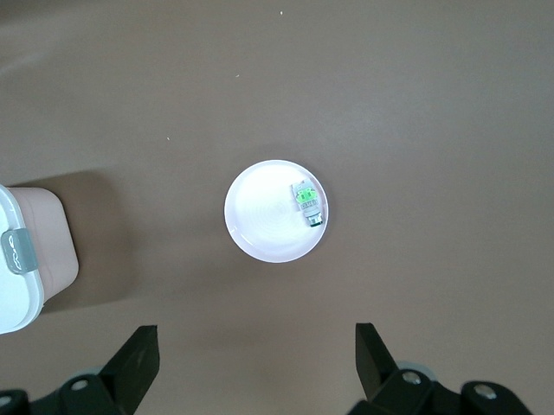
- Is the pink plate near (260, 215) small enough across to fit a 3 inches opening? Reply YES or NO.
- NO
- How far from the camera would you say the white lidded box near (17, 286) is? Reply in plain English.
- Close to 19 inches.
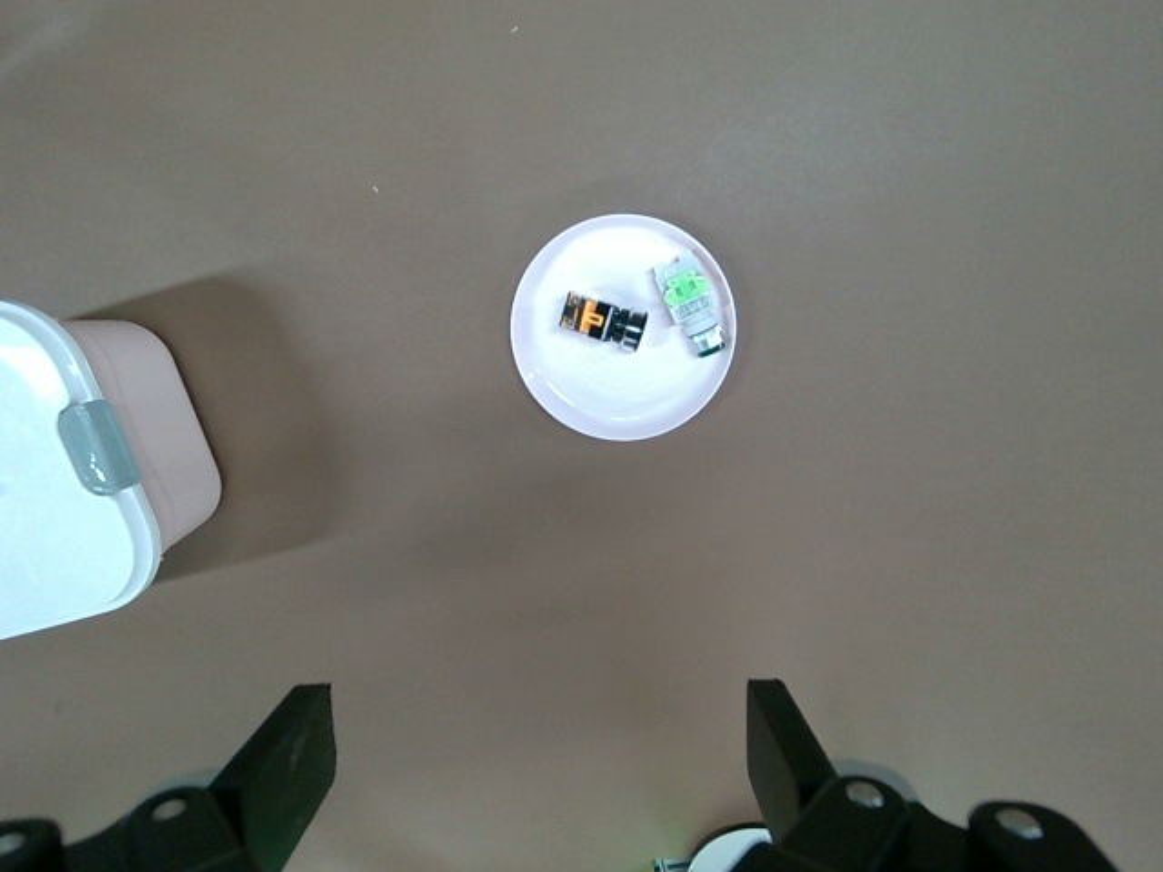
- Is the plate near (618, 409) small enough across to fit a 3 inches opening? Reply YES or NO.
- NO
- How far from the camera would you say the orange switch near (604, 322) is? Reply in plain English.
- Close to 22 inches.
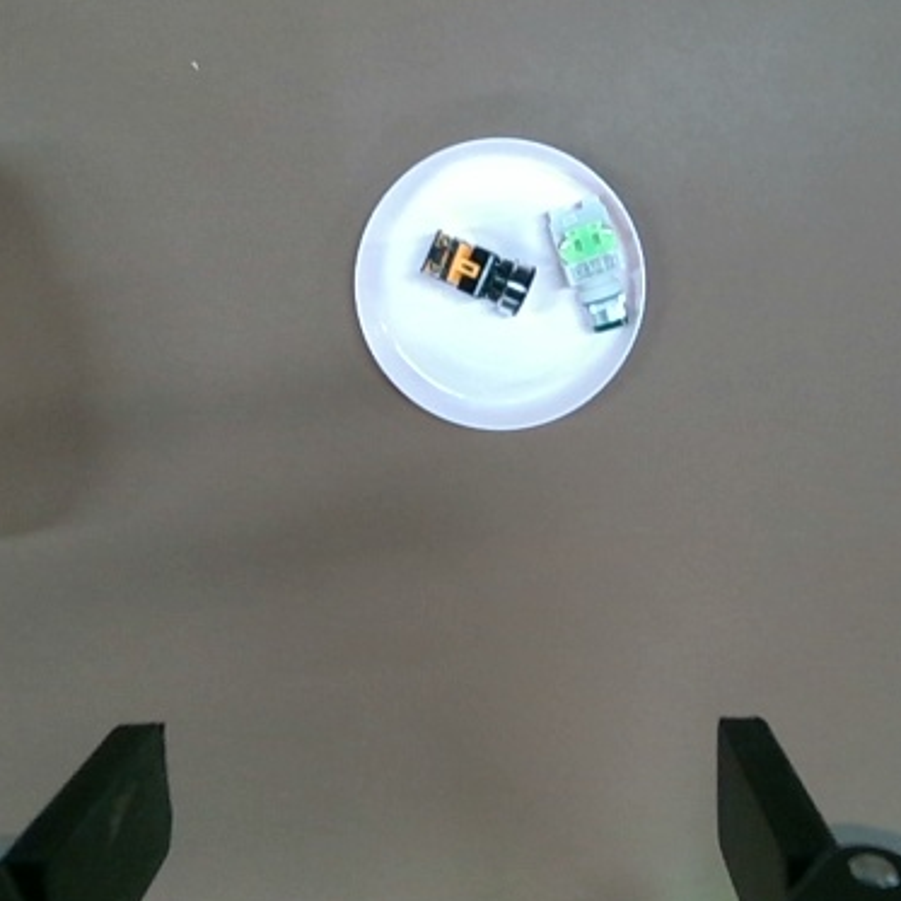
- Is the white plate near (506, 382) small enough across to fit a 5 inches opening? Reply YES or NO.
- NO
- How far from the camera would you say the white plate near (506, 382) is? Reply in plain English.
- Close to 24 inches.
